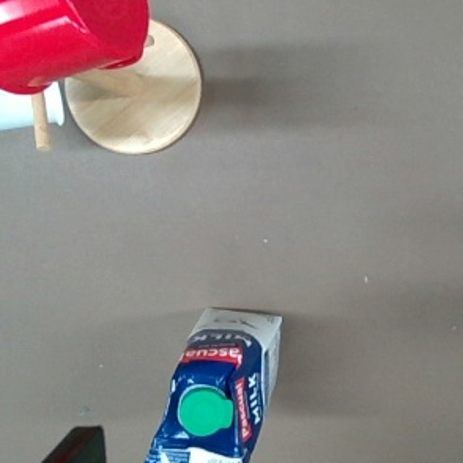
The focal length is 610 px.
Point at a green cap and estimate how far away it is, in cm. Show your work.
Location: (205, 410)
Edge pixels: (178, 411), (233, 411)
Apparent span = 233 - 178 = 55 px
Physical span ≈ 3.6 cm
Distance from the camera = focal length × physical span / apparent span = 610 × 3.6 / 55 = 39.9 cm
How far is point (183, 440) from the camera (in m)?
0.408
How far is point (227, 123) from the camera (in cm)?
57.5
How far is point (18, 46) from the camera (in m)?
0.285
